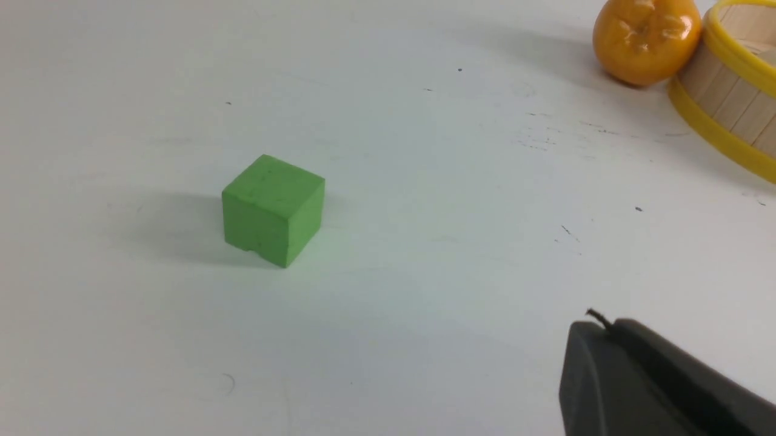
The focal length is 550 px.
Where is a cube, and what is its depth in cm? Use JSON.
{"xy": [273, 195], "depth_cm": 25.0}
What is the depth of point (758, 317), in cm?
30.0
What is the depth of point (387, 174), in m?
0.334
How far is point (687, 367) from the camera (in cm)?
9.2
